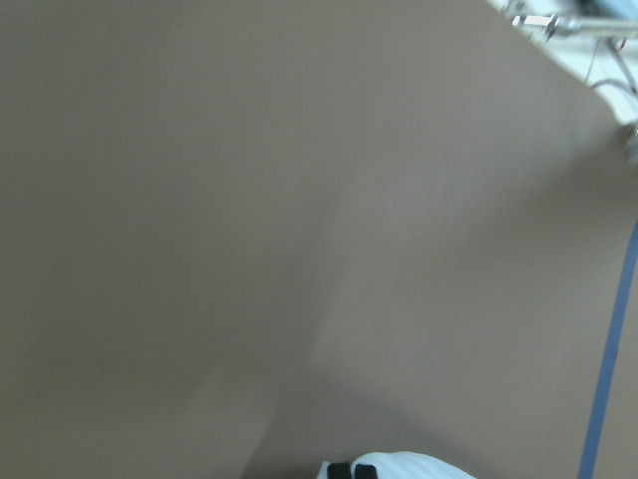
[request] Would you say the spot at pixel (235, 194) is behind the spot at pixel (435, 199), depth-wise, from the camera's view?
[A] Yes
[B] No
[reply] B
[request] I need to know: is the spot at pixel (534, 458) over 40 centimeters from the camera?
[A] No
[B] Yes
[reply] A
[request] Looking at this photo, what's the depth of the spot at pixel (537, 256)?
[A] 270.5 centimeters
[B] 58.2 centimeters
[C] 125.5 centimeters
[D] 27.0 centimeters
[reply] D
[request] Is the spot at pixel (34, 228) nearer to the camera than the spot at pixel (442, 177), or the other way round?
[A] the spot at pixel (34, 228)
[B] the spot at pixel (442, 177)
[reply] A
